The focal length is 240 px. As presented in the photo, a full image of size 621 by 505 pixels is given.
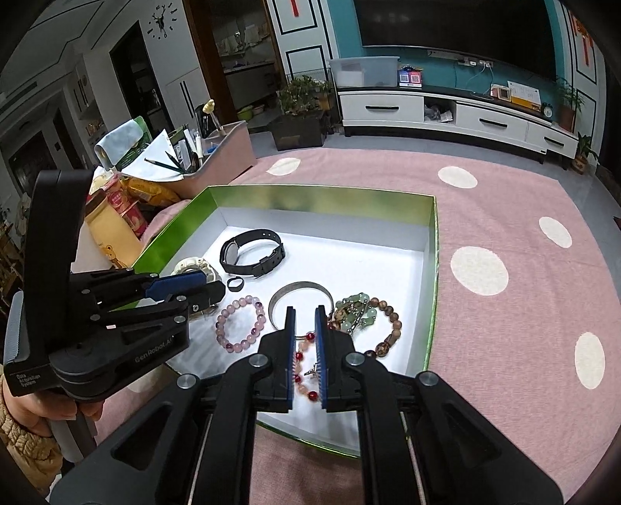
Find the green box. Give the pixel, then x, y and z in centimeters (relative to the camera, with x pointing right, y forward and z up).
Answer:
[434,249], at (9.1, 15.4, 0.2)

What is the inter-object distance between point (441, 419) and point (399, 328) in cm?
14.3

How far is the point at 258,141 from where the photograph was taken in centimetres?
204.8

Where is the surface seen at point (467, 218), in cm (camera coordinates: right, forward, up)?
(20.9, 26.0, 4.4)

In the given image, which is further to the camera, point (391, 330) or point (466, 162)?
point (466, 162)

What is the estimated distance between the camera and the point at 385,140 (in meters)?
1.513

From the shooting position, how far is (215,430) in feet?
0.150

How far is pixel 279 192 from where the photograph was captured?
254mm

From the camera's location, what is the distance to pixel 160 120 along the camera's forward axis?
117.55 inches

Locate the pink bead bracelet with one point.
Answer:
(241, 323)

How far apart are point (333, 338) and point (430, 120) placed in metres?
1.793

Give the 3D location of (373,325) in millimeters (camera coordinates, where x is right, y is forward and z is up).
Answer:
(57, 194, -63)

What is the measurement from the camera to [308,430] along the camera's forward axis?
14.1 cm

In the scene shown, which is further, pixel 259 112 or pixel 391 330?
pixel 259 112

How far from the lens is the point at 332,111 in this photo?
5.422 ft

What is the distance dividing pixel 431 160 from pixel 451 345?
33.7cm

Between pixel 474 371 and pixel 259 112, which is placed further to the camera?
pixel 259 112

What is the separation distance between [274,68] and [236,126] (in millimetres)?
3735

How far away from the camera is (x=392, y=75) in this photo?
3.946ft
